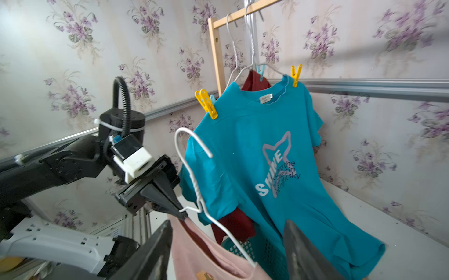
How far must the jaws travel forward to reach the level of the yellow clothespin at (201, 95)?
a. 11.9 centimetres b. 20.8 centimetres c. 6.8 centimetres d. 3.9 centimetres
b
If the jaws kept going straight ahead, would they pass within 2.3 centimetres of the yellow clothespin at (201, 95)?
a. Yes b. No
b
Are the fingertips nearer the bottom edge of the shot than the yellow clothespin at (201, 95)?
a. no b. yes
b
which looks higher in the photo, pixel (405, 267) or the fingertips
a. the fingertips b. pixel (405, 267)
a
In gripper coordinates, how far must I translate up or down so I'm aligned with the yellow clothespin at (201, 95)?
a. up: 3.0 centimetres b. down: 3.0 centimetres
a
